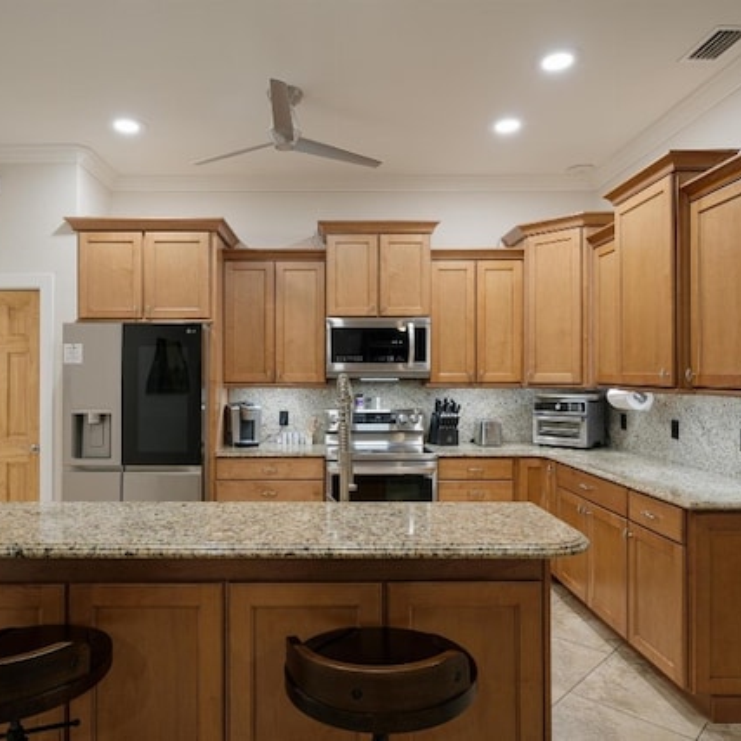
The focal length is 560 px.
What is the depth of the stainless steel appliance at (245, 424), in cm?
423.4
